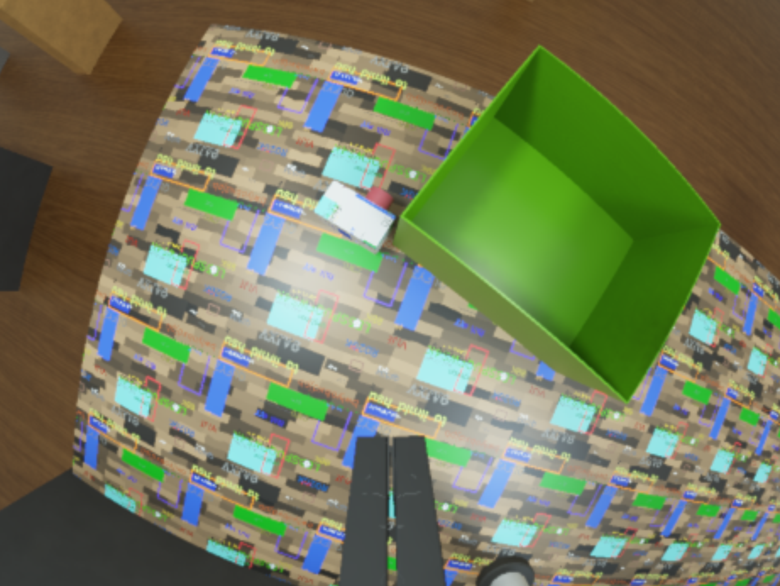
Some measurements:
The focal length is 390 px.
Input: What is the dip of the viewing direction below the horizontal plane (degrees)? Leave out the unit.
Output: 88
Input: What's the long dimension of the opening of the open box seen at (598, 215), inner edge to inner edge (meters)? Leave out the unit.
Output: 0.255
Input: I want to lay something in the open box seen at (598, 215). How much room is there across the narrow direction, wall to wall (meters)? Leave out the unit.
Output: 0.215
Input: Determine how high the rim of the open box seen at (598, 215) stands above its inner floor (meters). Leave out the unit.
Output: 0.165
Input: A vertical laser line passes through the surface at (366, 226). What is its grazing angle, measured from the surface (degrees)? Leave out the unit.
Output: 90
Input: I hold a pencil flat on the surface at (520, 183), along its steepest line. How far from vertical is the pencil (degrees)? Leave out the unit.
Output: 90
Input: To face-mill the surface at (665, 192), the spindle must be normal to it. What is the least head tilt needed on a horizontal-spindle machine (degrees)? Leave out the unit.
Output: 0
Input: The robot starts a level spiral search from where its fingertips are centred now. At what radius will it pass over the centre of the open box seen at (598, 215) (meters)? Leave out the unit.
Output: 0.215
